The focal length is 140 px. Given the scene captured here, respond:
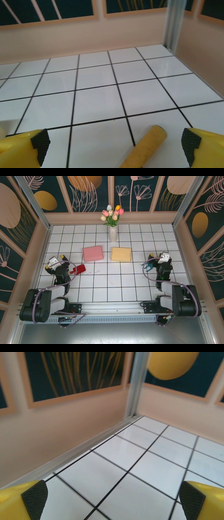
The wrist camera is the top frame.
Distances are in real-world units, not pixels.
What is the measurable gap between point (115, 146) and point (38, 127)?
14.4cm

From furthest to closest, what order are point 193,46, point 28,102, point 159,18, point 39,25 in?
point 159,18
point 39,25
point 193,46
point 28,102

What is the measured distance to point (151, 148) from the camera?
0.185 metres

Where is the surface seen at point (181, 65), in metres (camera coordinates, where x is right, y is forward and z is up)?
(0.192, 0.379, 0.057)

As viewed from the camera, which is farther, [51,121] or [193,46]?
[193,46]

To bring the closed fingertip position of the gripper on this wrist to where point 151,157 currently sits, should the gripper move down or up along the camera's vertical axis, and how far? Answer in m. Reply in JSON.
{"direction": "down", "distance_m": 0.066}

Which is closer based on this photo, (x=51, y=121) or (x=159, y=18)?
(x=51, y=121)

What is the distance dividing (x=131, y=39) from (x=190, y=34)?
19.2 centimetres

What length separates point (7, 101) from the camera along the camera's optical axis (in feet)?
1.023

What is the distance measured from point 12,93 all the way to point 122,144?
0.297m

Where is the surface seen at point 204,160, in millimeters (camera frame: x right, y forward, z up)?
(48, 72, -39)

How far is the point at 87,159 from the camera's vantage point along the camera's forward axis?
19.7cm

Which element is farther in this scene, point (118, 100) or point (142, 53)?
point (142, 53)

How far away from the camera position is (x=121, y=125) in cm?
23.9

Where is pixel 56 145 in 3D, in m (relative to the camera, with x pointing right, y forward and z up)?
(-0.088, 0.217, -0.095)

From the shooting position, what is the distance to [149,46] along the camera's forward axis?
490mm

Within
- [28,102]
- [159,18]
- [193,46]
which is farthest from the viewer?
[159,18]

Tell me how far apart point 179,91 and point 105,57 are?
0.801 feet

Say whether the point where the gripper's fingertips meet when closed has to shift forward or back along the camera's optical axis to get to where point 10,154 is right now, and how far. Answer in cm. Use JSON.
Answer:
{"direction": "back", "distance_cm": 3.2}

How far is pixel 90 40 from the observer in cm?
49.3

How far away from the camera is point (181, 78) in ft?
1.088

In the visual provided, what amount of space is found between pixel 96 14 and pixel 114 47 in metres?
0.129

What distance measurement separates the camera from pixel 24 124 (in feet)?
0.838

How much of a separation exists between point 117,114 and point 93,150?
0.256ft

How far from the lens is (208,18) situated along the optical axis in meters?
0.351

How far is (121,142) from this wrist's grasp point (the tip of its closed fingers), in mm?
133

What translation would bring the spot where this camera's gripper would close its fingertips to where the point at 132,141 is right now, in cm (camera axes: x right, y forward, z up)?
(2.9, 12.1, -5.2)
